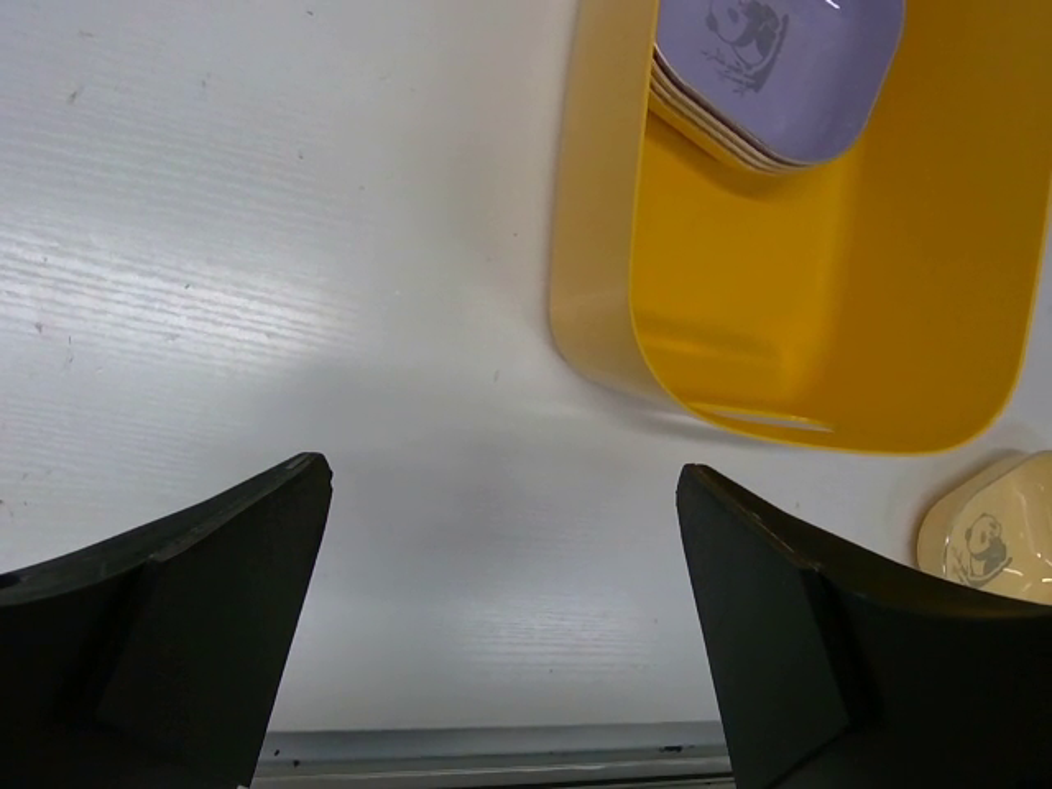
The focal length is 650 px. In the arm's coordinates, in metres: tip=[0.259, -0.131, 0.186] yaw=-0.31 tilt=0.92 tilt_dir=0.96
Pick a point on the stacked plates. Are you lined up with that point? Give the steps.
Stacked plates: pixel (699, 129)
Going straight down, the gripper lands at: (385, 428)
Offset right in the picture ~ 0.147 m
Offset up in the picture ~ 0.150 m
Picture right, in the arm's axes = (cos(yaw), sin(yaw)) = (cos(-0.31), sin(-0.31)) = (0.952, -0.305)
Picture up, in the arm's axes = (-sin(yaw), cos(yaw)) = (0.305, 0.952)
Move = offset right * picture right + offset up * picture up = 0.147 * (0.952, -0.305) + 0.150 * (0.305, 0.952) = (0.186, 0.098) m
Goal = tip + move = (0.259, -0.131) + (0.186, 0.098) = (0.445, -0.033) m
Length of the move = sqrt(0.186**2 + 0.098**2) = 0.210 m
Lined up (within 0.02 m)? 0.210 >= 0.02, so no
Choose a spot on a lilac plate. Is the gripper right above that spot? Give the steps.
Lilac plate: pixel (781, 58)
Going straight down, the gripper lands at: (385, 428)
Offset right in the picture ~ 0.203 m
Offset up in the picture ~ 0.198 m
Picture right, in the arm's axes = (cos(yaw), sin(yaw)) = (cos(-0.31), sin(-0.31)) = (0.952, -0.305)
Picture up, in the arm's axes = (-sin(yaw), cos(yaw)) = (0.305, 0.952)
Move = offset right * picture right + offset up * picture up = 0.203 * (0.952, -0.305) + 0.198 * (0.305, 0.952) = (0.254, 0.127) m
Goal = tip + move = (0.259, -0.131) + (0.254, 0.127) = (0.513, -0.004) m
Length of the move = sqrt(0.254**2 + 0.127**2) = 0.284 m
Lined up (within 0.02 m)? 0.284 >= 0.02, so no
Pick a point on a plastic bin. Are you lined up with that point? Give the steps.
Plastic bin: pixel (789, 354)
Going straight down, the gripper lands at: (385, 428)
Offset right in the picture ~ 0.238 m
Offset up in the picture ~ 0.041 m
Picture right, in the arm's axes = (cos(yaw), sin(yaw)) = (cos(-0.31), sin(-0.31)) = (0.952, -0.305)
Picture up, in the arm's axes = (-sin(yaw), cos(yaw)) = (0.305, 0.952)
Move = offset right * picture right + offset up * picture up = 0.238 * (0.952, -0.305) + 0.041 * (0.305, 0.952) = (0.239, -0.034) m
Goal = tip + move = (0.259, -0.131) + (0.239, -0.034) = (0.498, -0.165) m
Length of the move = sqrt(0.239**2 + (-0.034)**2) = 0.241 m
Lined up (within 0.02 m)? 0.241 >= 0.02, so no
